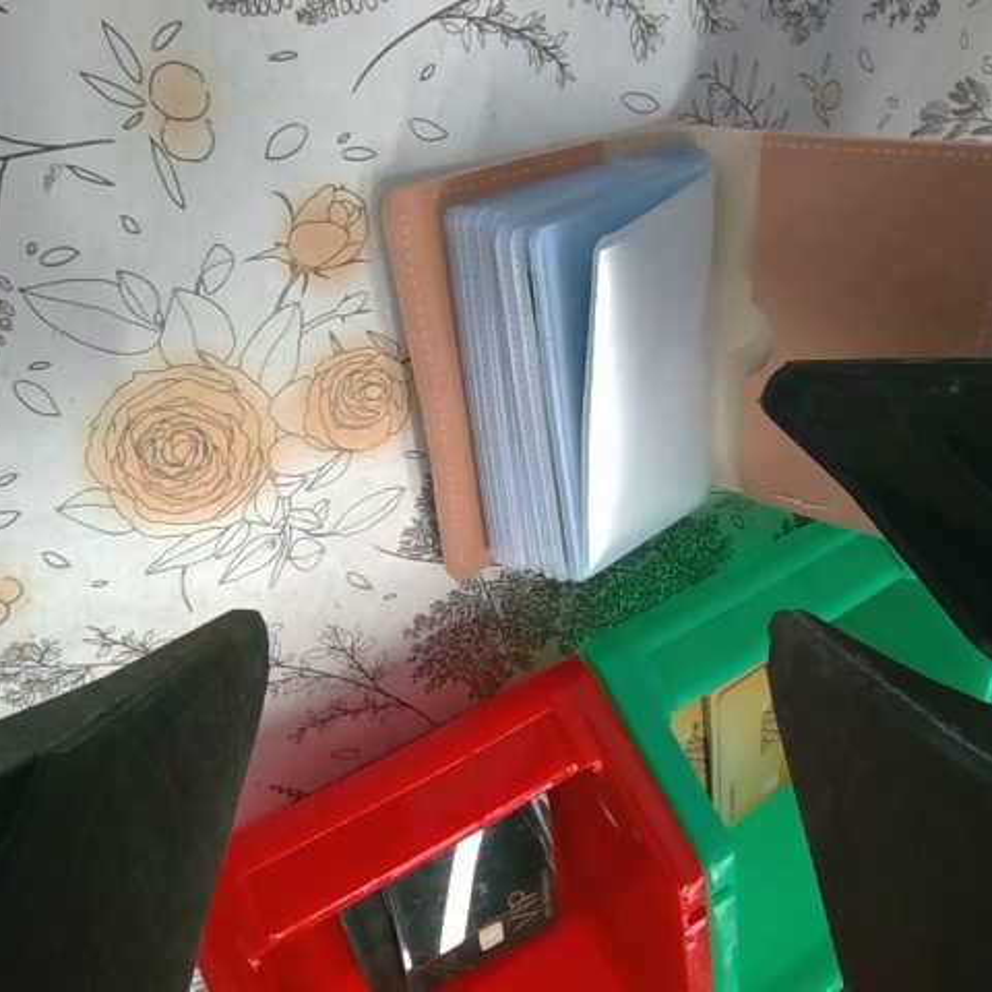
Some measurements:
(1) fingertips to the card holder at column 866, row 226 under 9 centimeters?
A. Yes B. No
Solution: B.
